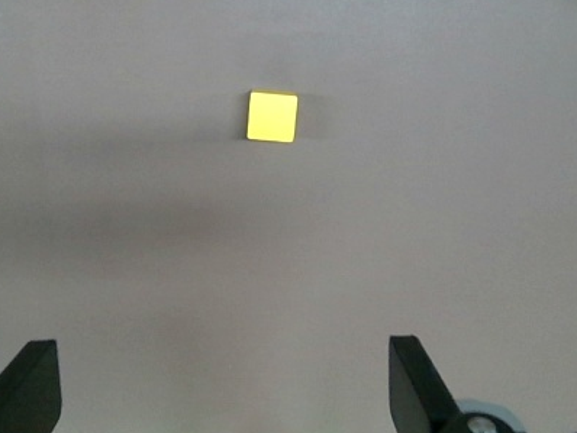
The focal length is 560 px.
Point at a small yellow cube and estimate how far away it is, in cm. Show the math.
Location: (273, 109)
Edges: (270, 141), (274, 92)
Span in the image = sqrt((274 - 270)^2 + (141 - 92)^2) = 49 px
Actual span: about 5.1 cm
Distance from the camera = focal length * actual span / span in the image = 560 * 5.1 / 49 = 58.3 cm
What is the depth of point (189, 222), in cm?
66.1
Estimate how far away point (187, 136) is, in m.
0.642
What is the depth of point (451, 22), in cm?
61.2
